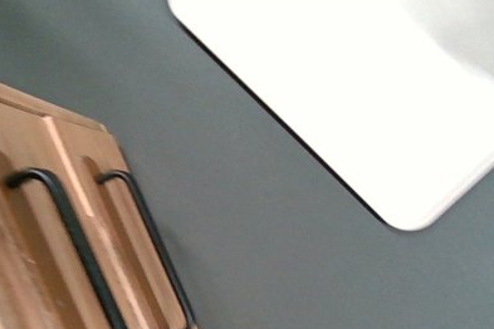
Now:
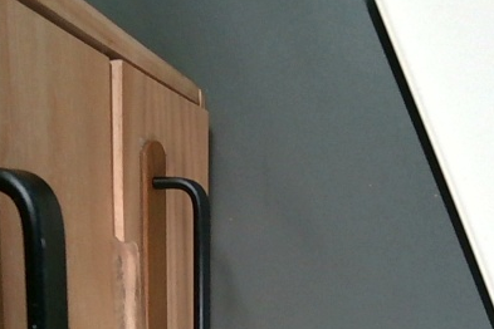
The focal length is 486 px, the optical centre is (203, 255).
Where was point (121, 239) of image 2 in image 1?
[91, 215]
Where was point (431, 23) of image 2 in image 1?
[225, 24]
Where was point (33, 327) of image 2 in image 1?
[70, 231]
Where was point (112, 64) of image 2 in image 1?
[44, 119]
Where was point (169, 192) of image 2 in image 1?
[108, 185]
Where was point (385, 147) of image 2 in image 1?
[233, 110]
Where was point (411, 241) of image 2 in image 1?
[276, 160]
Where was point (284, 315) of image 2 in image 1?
[221, 246]
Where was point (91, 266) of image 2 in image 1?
hidden
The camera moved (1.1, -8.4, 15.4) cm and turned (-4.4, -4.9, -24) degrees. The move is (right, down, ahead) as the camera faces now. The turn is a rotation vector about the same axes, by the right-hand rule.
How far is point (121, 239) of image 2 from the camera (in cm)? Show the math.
Match in image 1: (91, 215)
Lens distortion: small
Corrected for the turn = (91, 215) rotated by (4.4, 4.9, 24) degrees = (165, 145)
Disparity in y = 145 - 239 = -94 px
Pixels from centre = 145 - 255 = -110 px
Depth = (focal length * move down - pixels from centre * move ahead) / disparity = (486 * (-8.4) - (-110) * 15.4) / (-94) = (-4082.4 - (-1694)) / (-94) = -2388.4 / (-94) = 25.4 cm
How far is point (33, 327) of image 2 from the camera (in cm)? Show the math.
Match in image 1: (70, 231)
Lens distortion: small
Corrected for the turn = (70, 231) rotated by (4.4, 4.9, 24) degrees = (140, 152)
Disparity in y = 152 - 327 = -175 px
Pixels from centre = 152 - 255 = -103 px
Depth = (focal length * move down - pixels from centre * move ahead) / disparity = (486 * (-8.4) - (-103) * 15.4) / (-175) = (-4082.4 - (-1586.2)) / (-175) = -2496.2 / (-175) = 14.3 cm
